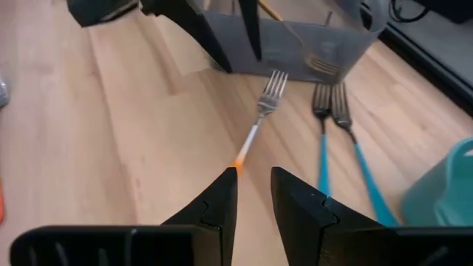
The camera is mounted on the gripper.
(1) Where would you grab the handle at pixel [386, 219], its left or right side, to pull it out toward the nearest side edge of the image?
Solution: Right
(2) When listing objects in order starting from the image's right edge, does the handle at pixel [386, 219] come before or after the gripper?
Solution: Before
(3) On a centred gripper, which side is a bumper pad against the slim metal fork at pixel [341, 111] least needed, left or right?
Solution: Left
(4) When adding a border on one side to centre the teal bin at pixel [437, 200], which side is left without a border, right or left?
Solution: Left
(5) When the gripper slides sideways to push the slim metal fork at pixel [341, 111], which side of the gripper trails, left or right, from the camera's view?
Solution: Left
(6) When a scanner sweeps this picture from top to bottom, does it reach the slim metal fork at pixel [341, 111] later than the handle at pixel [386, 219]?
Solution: No
